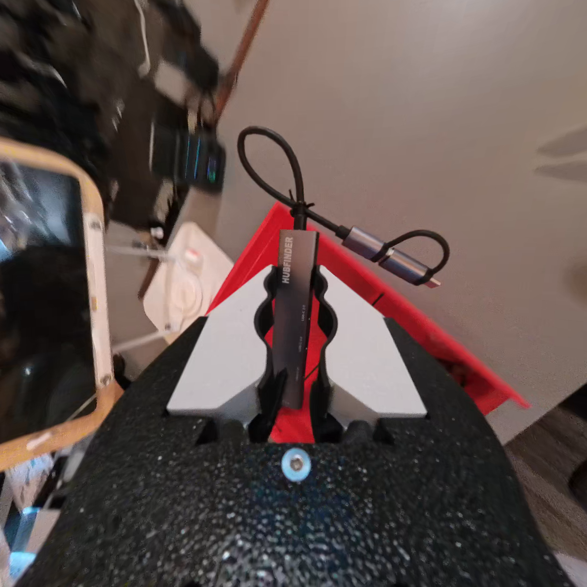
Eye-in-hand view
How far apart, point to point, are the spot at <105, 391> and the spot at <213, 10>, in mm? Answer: distance from the spot at <105, 391> to the spot at <213, 10> is roughly 593 mm
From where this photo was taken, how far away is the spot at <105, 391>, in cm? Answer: The depth of the spot at <105, 391> is 32.6 cm.
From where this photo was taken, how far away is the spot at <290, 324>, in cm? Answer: The distance between the lens and the spot at <290, 324> is 14.1 cm.
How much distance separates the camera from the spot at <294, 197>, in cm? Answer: Seen from the camera, the spot at <294, 197> lies at a depth of 36.5 cm.
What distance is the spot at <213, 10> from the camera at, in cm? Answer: The spot at <213, 10> appears at a camera distance of 38.9 cm.
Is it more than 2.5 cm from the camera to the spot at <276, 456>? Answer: Yep
